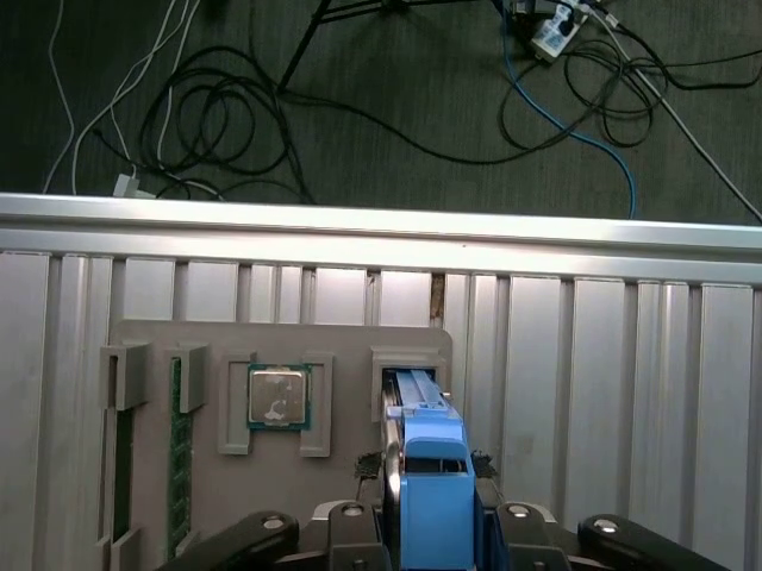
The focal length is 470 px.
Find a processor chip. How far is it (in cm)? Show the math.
Pixel: (279, 405)
Endpoints: (277, 428), (279, 365)
Size in pixels = sqrt((279 - 277)^2 + (428 - 365)^2) = 63 px
Physical size ≈ 3.7 cm
Distance from the camera = focal length * physical size / size in pixels = 470 * 3.7 / 63 = 27.6 cm
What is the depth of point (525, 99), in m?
1.127
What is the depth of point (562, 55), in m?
1.127
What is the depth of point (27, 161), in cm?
116.0
